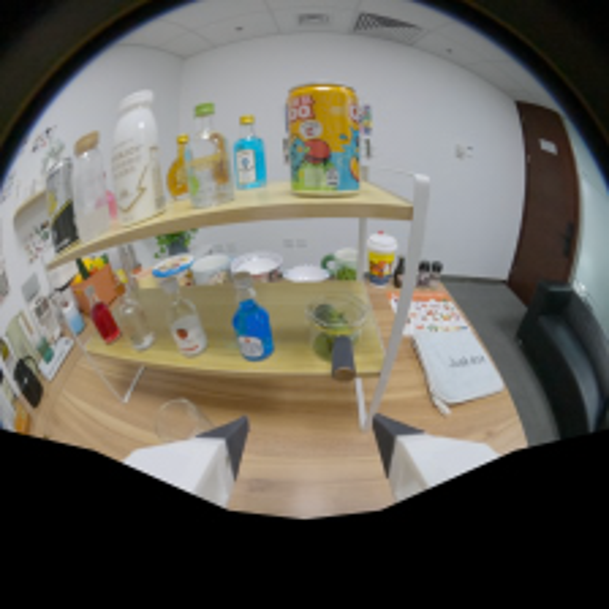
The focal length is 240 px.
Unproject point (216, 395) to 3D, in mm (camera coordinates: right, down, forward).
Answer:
(-163, 165, 396)

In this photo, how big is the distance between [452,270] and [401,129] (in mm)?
1509

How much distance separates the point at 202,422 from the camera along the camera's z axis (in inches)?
8.66

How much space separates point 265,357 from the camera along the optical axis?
0.852ft

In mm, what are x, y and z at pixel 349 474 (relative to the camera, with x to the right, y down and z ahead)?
(64, 241, 273)

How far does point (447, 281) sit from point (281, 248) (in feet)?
5.681

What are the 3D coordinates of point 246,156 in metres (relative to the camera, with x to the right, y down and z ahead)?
(-0.066, -0.170, 0.224)

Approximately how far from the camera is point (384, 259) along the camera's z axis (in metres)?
0.620

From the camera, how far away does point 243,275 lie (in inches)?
8.54

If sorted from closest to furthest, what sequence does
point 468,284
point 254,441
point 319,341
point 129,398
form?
1. point 319,341
2. point 254,441
3. point 129,398
4. point 468,284

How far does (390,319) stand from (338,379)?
0.411 m

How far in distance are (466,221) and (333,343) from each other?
237.4 centimetres

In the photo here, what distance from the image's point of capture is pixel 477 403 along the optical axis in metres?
0.333

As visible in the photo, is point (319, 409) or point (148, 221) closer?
point (148, 221)

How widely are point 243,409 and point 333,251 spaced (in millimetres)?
1890

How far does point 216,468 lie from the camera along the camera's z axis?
73mm

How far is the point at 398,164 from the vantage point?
159.8 centimetres

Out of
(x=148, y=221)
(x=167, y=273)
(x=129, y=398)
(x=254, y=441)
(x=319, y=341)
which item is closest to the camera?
(x=148, y=221)

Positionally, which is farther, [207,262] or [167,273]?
[207,262]

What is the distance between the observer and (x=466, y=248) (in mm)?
1974

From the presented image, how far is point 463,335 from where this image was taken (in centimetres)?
46.8

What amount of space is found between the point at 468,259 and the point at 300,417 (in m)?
2.518
